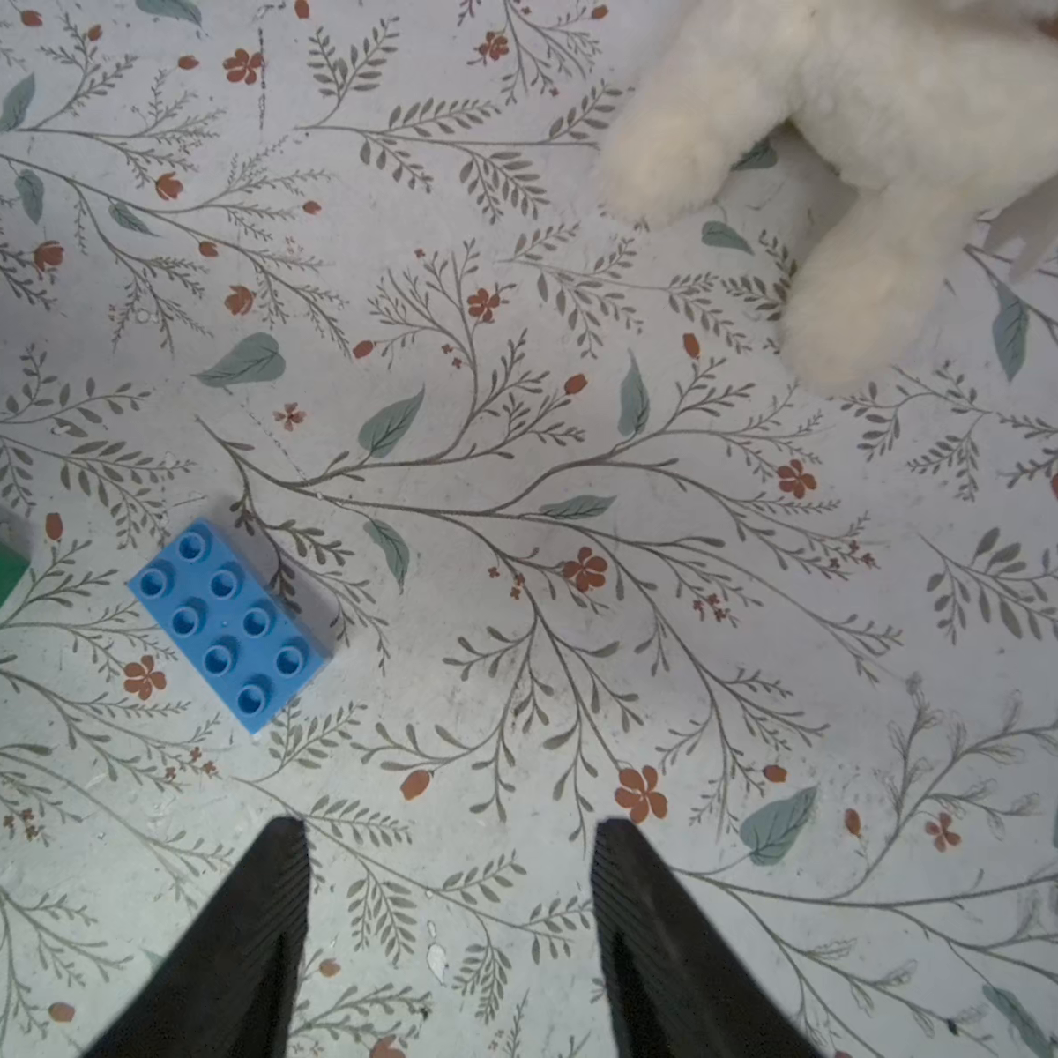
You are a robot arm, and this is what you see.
I'm wondering whether the blue brick seen at (252, 651) is less wide than 1 centimeter. (yes/no)
=> no
What is the real-world size of the blue brick seen at (252, 651) at its longest?
=> Best guess, 6.4 centimeters.
I'd like the distance from the camera to the blue brick seen at (252, 651).
=> About 19.6 centimeters from the camera.
